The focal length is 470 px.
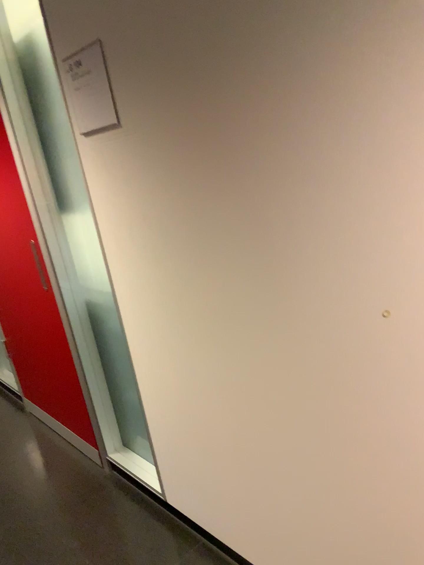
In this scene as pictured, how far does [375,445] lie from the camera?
3.21 ft

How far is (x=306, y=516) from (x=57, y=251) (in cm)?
138

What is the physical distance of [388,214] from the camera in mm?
793

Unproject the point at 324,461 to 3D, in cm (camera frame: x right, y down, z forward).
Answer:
(27, 44, 111)

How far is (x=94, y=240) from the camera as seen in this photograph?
6.32 ft

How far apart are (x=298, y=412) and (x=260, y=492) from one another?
1.27 feet

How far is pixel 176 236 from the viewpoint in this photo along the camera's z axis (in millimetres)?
1260

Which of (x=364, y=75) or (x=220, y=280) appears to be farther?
(x=220, y=280)

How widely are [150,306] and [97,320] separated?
25.2 inches

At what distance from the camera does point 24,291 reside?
2.45 metres

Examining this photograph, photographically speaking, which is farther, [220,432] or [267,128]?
[220,432]

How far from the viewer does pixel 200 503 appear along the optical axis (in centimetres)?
168

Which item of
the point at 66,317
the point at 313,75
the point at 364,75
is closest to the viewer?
the point at 364,75

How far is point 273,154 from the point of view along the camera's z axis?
0.93 metres

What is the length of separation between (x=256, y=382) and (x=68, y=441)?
169 centimetres

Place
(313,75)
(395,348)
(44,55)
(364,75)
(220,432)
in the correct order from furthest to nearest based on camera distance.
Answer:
(44,55), (220,432), (395,348), (313,75), (364,75)

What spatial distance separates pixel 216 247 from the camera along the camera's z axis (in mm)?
1145

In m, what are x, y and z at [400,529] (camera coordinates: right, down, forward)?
(0.40, 0.54, 1.01)

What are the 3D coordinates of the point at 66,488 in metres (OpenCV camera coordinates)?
(-0.67, 0.98, 2.18)

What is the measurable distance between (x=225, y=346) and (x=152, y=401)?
57 centimetres

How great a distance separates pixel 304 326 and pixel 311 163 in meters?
0.35

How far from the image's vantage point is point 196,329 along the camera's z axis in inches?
52.5

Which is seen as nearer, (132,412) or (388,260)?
(388,260)
